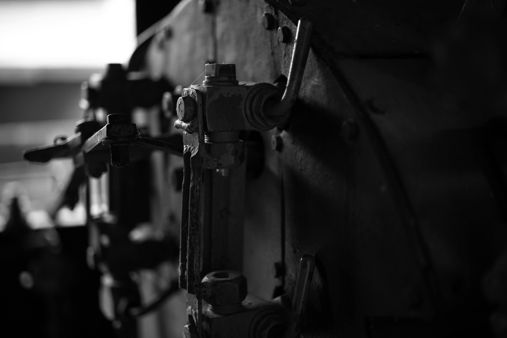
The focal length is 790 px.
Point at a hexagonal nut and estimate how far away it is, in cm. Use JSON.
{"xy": [225, 287], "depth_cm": 86.4}
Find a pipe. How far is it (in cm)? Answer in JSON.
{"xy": [294, 70], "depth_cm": 81.3}
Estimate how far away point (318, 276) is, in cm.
85.4
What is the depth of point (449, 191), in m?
0.758
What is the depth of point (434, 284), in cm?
73.3
